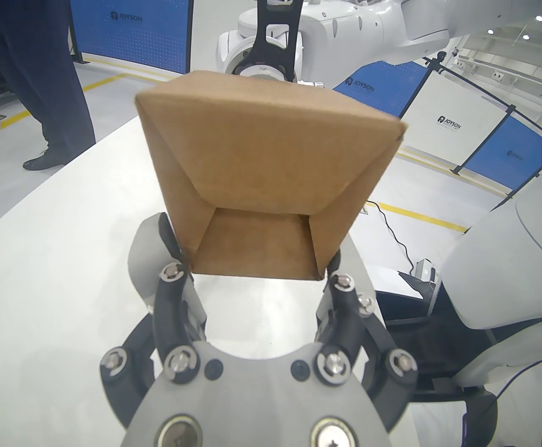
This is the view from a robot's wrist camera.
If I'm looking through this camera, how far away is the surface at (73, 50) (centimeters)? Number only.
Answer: 237.1
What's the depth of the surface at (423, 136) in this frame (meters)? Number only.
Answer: 2.917
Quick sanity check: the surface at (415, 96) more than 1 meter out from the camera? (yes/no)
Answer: yes
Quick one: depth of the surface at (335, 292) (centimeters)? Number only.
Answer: 8.7
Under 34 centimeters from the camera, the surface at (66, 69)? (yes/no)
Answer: no
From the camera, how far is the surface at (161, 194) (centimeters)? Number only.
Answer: 37.3
